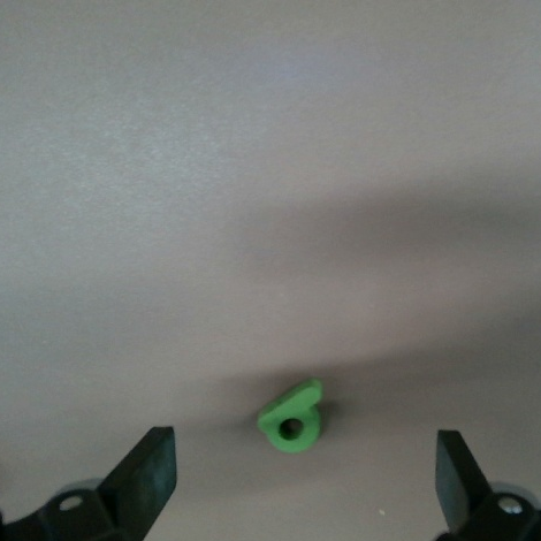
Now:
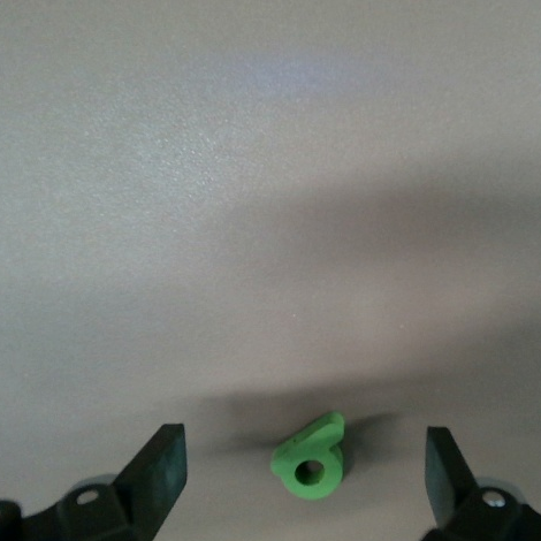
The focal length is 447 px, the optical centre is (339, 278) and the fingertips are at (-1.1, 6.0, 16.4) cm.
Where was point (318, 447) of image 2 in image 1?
[299, 407]
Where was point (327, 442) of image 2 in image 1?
[307, 403]
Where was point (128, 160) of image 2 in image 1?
[142, 158]
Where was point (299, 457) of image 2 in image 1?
[283, 416]
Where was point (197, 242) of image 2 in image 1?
[200, 230]
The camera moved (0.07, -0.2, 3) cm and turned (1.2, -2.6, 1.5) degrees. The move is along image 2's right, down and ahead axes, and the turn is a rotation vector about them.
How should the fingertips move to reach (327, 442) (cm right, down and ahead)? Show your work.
In image 1: (307, 403)
Lens distortion: small
Without the rotation = (307, 403) rotated by (-1.2, 2.6, -1.5) degrees = (331, 413)
Shift in y = 413 - 442 = -29 px
Pixels from centre = 413 - 278 = 135 px
Depth = (focal length · move down - pixels from centre · move ahead) / shift = (447 · (-0.2) - 135 · 3) / (-29) = (-89.4 - 405) / (-29) = -494.4 / (-29) = 17.0 cm
Right of the camera = (x - centre x) · depth / focal length = (327 - 339) · 17.0 / 447 = -0.5 cm
Down from the camera = (y - centre y) · depth / focal length = (442 - 278) · 17.0 / 447 = 6.2 cm
Offset = (right, down, depth) - fingertips = (-0.5, 6.2, 17.0) - (-1.1, 6.0, 16.4) = (0.6, 0.2, 0.6) cm
Is that point where the fingertips would close? maybe
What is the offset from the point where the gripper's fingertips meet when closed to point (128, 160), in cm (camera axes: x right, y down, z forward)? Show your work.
In image 1: (142, 158)
Lens distortion: small
Without the rotation = (142, 158) rotated by (-1.2, 2.6, -1.5) degrees = (164, 175)
Shift in x = 164 - 128 = 36 px
Pixels from centre = 164 - 339 = -175 px
Depth = (focal length · move right - pixels from centre · move ahead) / shift = (447 · 0.07 - (-175) · 3) / 36 = (31.29 - (-525)) / 36 = 556.29 / 36 = 15.5 cm
Right of the camera = (x - centre x) · depth / focal length = (128 - 339) · 15.5 / 447 = -7.3 cm
Down from the camera = (y - centre y) · depth / focal length = (160 - 278) · 15.5 / 447 = -4.1 cm
Offset = (right, down, depth) - fingertips = (-7.3, -4.1, 15.5) - (-1.1, 6.0, 16.4) = (-6.2, -10.1, -0.9) cm
Is that point where the fingertips would close? no
